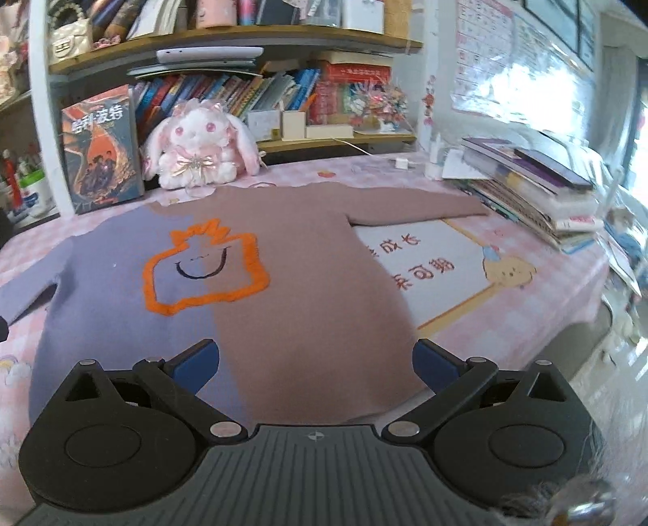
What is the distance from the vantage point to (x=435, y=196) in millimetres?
496

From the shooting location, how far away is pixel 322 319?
0.260m

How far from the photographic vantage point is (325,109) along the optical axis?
697 mm

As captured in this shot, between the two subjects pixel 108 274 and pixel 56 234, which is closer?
pixel 108 274

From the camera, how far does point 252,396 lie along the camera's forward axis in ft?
0.644

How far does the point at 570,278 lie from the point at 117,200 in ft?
2.564

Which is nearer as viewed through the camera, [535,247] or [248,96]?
[535,247]

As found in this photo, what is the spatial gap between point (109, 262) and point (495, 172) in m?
0.617

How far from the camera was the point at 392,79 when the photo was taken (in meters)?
0.712

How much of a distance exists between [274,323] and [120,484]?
0.222 metres

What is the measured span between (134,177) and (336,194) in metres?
0.375

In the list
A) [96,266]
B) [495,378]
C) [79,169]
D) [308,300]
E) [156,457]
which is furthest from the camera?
[79,169]

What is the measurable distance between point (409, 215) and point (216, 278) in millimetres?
290

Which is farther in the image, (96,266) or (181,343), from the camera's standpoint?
(96,266)

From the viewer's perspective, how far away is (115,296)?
0.278 m

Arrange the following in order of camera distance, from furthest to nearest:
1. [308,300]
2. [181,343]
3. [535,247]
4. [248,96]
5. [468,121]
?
1. [468,121]
2. [248,96]
3. [535,247]
4. [308,300]
5. [181,343]

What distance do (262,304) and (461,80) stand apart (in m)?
1.370

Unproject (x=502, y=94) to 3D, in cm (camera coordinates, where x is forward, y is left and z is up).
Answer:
(118.5, -101.6, 94.3)

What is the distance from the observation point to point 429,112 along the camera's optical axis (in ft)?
2.381

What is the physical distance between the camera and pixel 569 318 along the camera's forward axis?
260 mm

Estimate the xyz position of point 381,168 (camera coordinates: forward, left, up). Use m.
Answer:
(0.635, -0.152, 0.225)

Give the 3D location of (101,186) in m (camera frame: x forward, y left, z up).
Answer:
(0.466, 0.412, 0.162)

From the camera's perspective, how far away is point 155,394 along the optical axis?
66 millimetres
